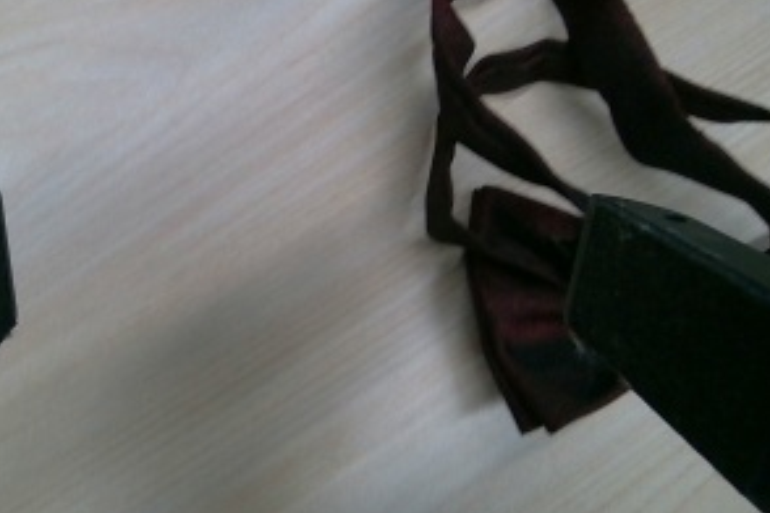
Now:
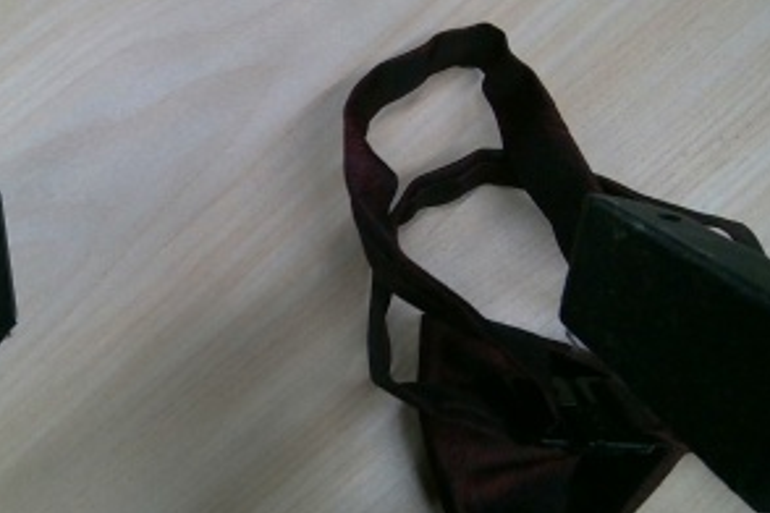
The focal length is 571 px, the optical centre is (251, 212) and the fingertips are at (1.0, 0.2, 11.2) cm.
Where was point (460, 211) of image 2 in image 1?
[518, 102]
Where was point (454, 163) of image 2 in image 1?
[523, 48]
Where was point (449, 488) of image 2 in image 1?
[492, 329]
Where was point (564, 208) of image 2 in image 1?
[630, 99]
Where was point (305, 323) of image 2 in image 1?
[365, 183]
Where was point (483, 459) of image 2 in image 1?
[526, 306]
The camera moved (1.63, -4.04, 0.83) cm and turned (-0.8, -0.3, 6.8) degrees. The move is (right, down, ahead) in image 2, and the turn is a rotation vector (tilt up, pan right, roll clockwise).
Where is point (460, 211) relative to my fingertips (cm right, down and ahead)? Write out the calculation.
Match in image 1: (518, 102)
Lens distortion: small
Without the rotation = (518, 102) rotated by (0.8, 0.3, -6.8) degrees = (507, 62)
Disparity in y = 62 - 211 = -149 px
Pixels from centre = 62 - 212 = -150 px
Depth = (focal length * move down - pixels from centre * move ahead) / disparity = (571 * (-4.04) - (-150) * 0.83) / (-149) = (-2306.84 - (-124.5)) / (-149) = -2182.34 / (-149) = 14.6 cm
Right of the camera = (x - centre x) * depth / focal length = (460 - 251) * 14.6 / 571 = 5.3 cm
Down from the camera = (y - centre y) * depth / focal length = (211 - 212) * 14.6 / 571 = 0.0 cm
Offset = (right, down, depth) - fingertips = (5.3, 0.0, 14.6) - (1.0, 0.2, 11.2) = (4.3, -0.2, 3.4) cm
Between the fingers? no
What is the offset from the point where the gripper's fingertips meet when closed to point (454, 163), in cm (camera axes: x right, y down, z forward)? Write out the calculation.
Match in image 1: (523, 48)
Lens distortion: small
Without the rotation = (523, 48) rotated by (0.8, 0.3, -6.8) degrees = (506, 7)
Disparity in y = 7 - 163 = -156 px
Pixels from centre = 7 - 212 = -205 px
Depth = (focal length * move down - pixels from centre * move ahead) / disparity = (571 * (-4.04) - (-205) * 0.83) / (-156) = (-2306.84 - (-170.15)) / (-156) = -2136.69 / (-156) = 13.7 cm
Right of the camera = (x - centre x) * depth / focal length = (454 - 251) * 13.7 / 571 = 4.9 cm
Down from the camera = (y - centre y) * depth / focal length = (163 - 212) * 13.7 / 571 = -1.2 cm
Offset = (right, down, depth) - fingertips = (4.9, -1.2, 13.7) - (1.0, 0.2, 11.2) = (3.9, -1.4, 2.5) cm
Between the fingers? no
